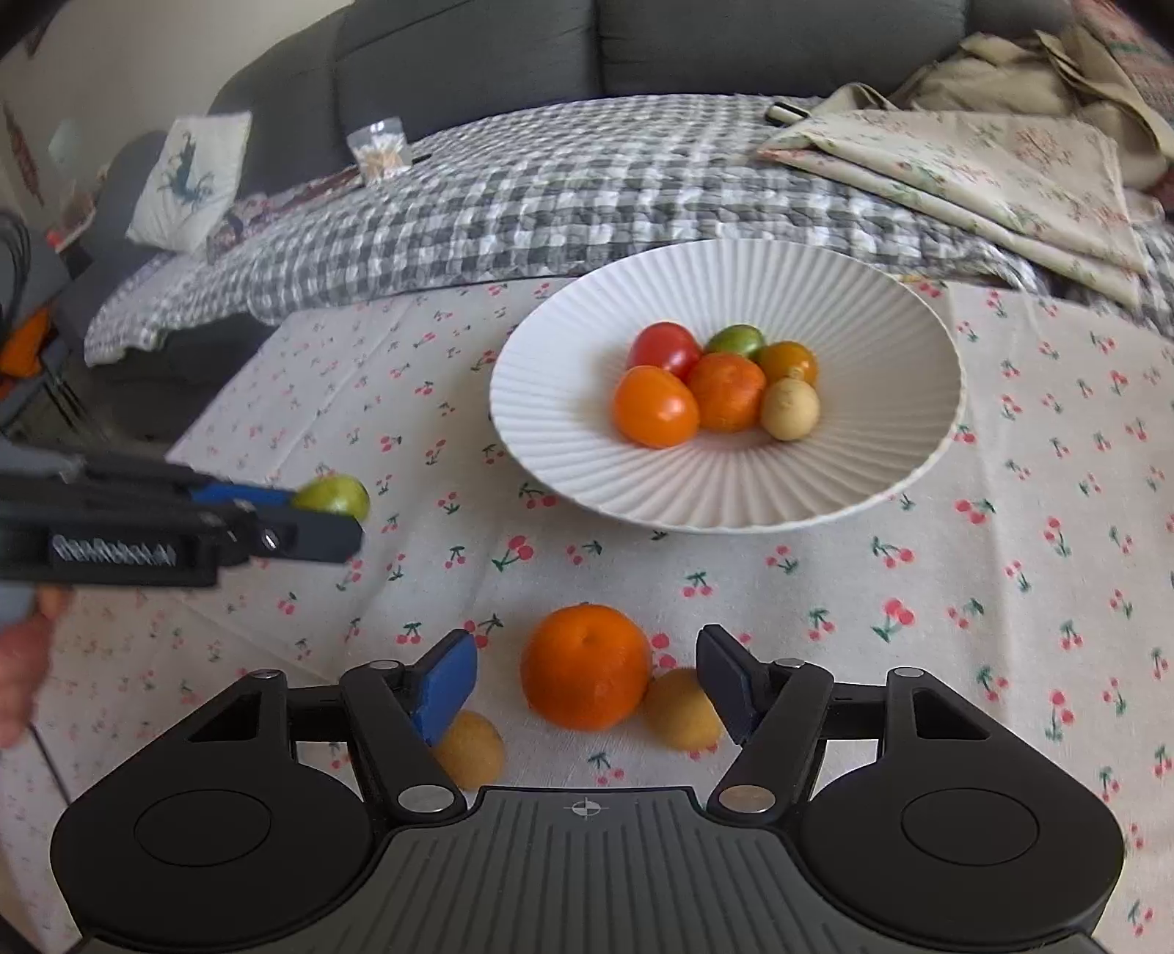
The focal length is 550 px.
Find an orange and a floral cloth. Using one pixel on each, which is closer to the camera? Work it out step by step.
Orange: at (585, 660), depth ≈ 14.1 cm
Floral cloth: at (1017, 574), depth ≈ 16.6 cm
Compare the depths: 14.1 < 16.6
Answer: orange
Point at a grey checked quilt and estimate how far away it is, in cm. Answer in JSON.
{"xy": [572, 187], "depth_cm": 37.8}
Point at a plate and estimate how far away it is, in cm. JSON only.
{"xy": [890, 389], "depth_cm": 21.2}
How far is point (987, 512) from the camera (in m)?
0.187
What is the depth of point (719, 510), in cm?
18.3
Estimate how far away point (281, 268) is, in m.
0.495
